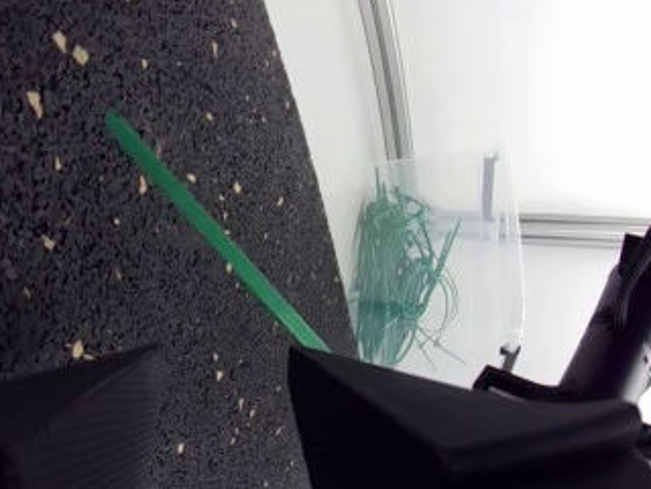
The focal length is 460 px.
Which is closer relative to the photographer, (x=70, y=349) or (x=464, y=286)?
(x=70, y=349)

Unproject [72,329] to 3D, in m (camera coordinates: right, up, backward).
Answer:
(-0.070, -0.024, -0.114)

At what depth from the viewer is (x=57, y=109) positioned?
0.341 feet

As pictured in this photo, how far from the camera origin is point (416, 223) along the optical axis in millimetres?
499

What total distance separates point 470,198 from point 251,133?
34.2 centimetres

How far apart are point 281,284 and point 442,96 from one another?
0.522m

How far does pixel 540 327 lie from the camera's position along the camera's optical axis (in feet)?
2.278

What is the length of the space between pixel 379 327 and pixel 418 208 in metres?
0.139

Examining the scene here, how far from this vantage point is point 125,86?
130 mm

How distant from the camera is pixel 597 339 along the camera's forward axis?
250 mm

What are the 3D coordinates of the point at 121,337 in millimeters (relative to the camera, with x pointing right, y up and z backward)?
(-64, -30, -135)

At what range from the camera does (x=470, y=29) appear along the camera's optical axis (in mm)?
584

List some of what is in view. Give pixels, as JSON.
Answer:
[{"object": "tie", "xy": [202, 225]}]

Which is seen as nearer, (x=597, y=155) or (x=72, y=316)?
(x=72, y=316)

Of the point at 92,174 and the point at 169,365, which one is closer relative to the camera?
the point at 92,174

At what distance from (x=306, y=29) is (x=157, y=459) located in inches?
12.52

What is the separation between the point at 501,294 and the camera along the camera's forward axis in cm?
39.3

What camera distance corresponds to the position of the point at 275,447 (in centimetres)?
27.7
